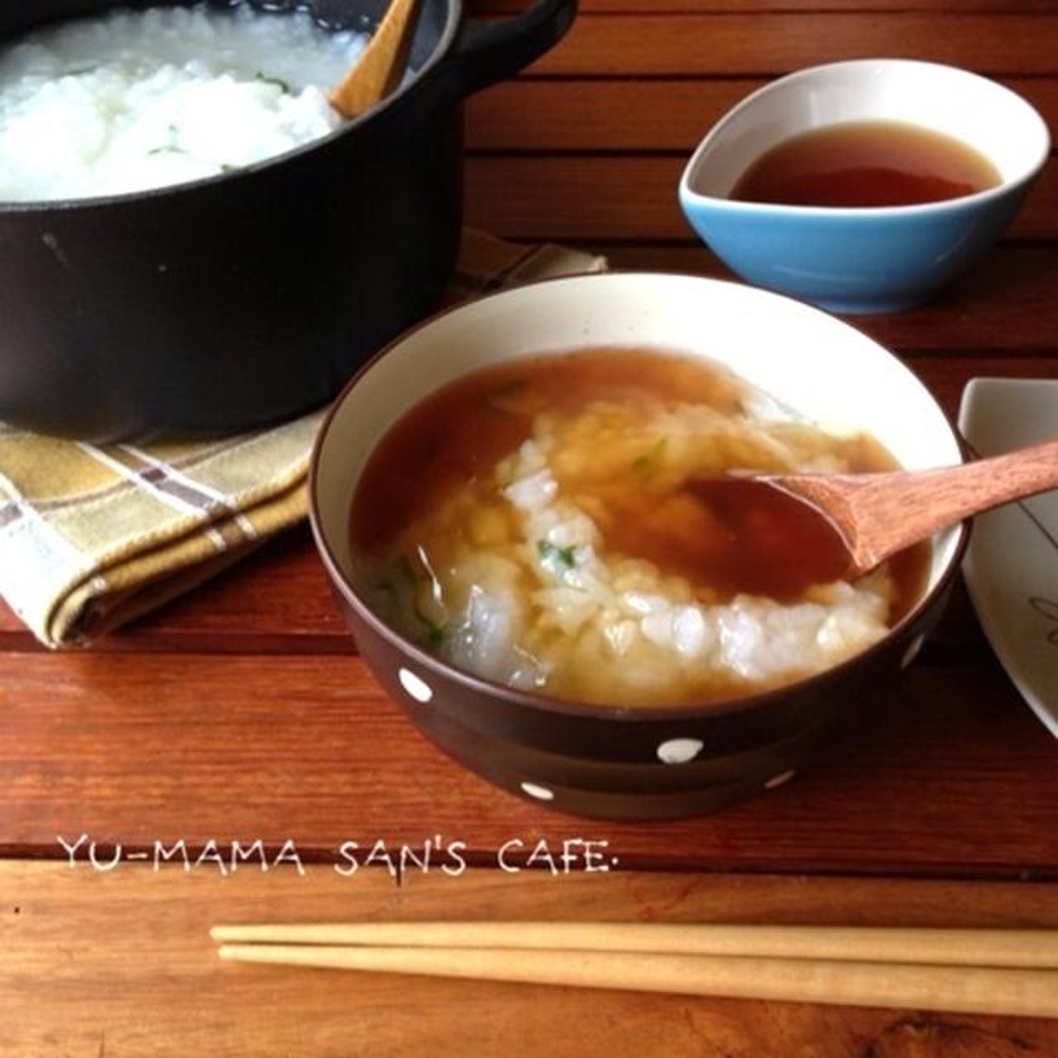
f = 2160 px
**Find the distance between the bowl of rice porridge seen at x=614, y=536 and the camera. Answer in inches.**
Approx. 16.8in

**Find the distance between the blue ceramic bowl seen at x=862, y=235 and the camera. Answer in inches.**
Approx. 20.3in

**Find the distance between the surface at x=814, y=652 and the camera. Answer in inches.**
Approx. 15.9in

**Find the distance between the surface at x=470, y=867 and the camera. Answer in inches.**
Approx. 16.4in

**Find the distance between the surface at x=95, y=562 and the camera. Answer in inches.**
Approx. 18.0in

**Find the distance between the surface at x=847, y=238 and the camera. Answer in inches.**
Approx. 20.3in

